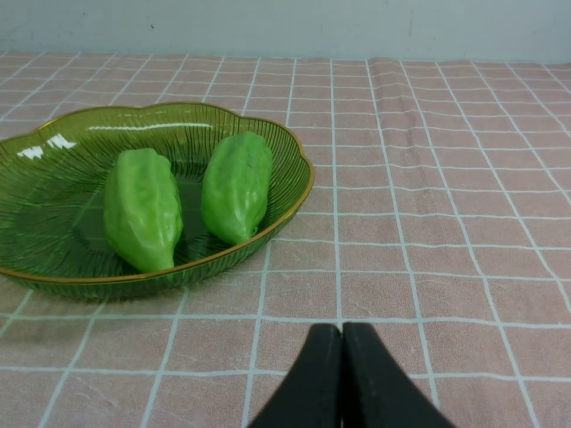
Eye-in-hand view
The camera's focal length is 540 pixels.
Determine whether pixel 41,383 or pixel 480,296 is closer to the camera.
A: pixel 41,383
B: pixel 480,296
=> A
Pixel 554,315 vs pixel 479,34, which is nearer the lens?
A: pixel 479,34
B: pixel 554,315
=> B
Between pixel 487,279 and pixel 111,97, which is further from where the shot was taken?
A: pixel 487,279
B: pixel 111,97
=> B
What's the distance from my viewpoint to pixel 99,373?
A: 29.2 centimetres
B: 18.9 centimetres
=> A
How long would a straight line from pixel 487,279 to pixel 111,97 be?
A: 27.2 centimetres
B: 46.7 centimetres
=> B
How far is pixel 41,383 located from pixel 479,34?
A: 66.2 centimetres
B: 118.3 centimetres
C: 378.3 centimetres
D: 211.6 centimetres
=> A
